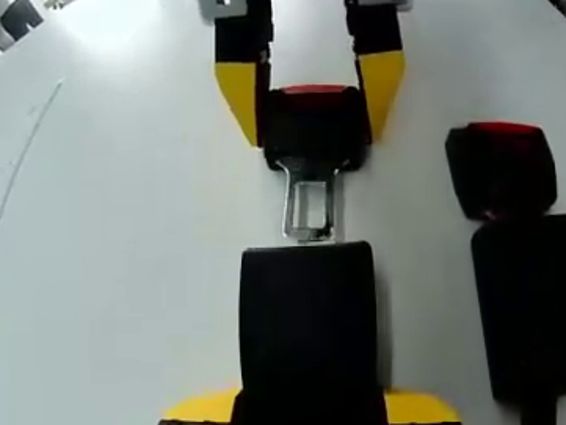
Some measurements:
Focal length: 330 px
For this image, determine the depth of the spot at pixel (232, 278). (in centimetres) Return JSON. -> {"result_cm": 15.3}
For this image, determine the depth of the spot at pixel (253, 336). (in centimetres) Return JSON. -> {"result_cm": 10.5}
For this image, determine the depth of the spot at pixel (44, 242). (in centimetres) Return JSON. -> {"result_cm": 19.4}
